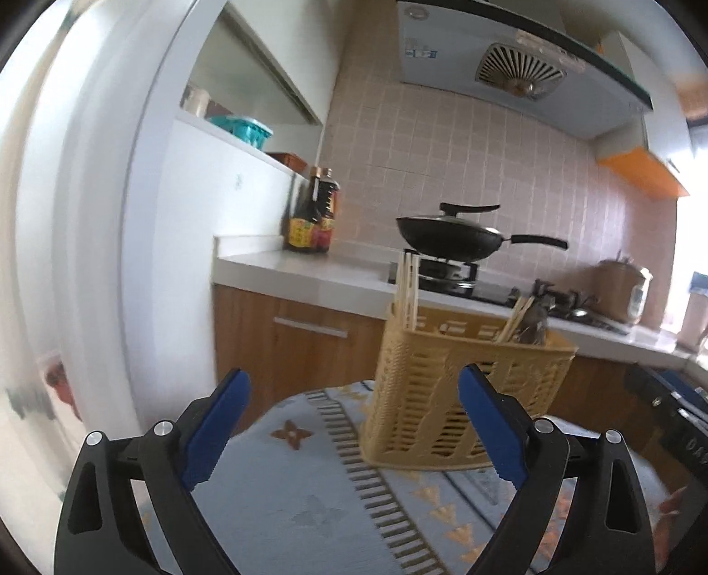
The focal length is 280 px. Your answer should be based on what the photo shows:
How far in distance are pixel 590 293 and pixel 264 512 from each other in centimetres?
140.2

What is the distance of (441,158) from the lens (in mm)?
965

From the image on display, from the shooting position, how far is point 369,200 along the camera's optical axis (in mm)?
1033

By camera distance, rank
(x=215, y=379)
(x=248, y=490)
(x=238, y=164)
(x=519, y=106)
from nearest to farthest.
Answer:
1. (x=248, y=490)
2. (x=238, y=164)
3. (x=215, y=379)
4. (x=519, y=106)

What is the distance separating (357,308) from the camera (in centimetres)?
49.1

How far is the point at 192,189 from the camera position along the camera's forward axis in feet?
1.319

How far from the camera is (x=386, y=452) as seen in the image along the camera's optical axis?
8.84 inches

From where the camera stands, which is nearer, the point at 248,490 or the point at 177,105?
the point at 248,490

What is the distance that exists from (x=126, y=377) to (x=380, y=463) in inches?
14.96

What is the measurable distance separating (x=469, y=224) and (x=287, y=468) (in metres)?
0.620

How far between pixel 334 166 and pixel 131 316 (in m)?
0.919

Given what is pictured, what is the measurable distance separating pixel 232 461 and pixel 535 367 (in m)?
0.282

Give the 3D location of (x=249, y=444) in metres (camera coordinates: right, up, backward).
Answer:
(-0.102, -0.151, -0.225)

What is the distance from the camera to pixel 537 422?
0.216 ft

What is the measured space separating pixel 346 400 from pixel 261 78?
0.828 metres

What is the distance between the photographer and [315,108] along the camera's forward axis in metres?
0.852

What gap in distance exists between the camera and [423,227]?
67.3cm

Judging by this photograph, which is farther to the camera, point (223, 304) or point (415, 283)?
point (223, 304)

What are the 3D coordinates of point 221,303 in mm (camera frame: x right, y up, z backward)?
(-278, -33, -541)

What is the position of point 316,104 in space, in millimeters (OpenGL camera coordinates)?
(-135, 664, -851)

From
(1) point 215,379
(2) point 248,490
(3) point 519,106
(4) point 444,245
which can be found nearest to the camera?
(2) point 248,490

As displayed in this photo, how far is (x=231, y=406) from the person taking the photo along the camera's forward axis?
0.292 feet

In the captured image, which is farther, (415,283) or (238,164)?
(238,164)
